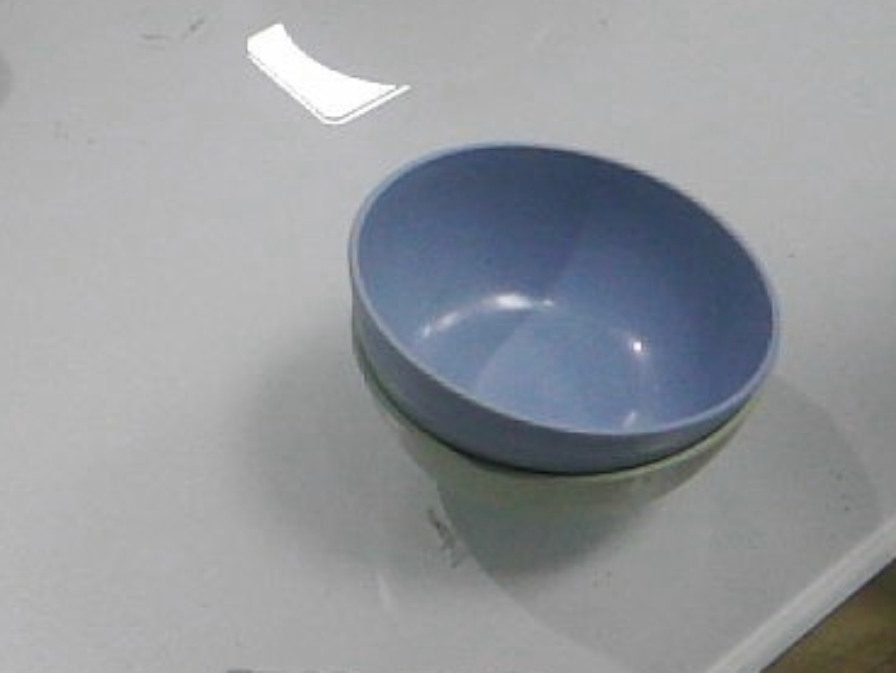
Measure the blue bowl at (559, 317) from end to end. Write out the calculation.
Physical span ≈ 12.7 cm
Edge pixels: (355, 309), (773, 309)
Span in the image = 773 − 355 = 418 px
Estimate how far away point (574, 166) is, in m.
0.414
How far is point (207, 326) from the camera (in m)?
0.456
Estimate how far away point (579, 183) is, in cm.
41.7
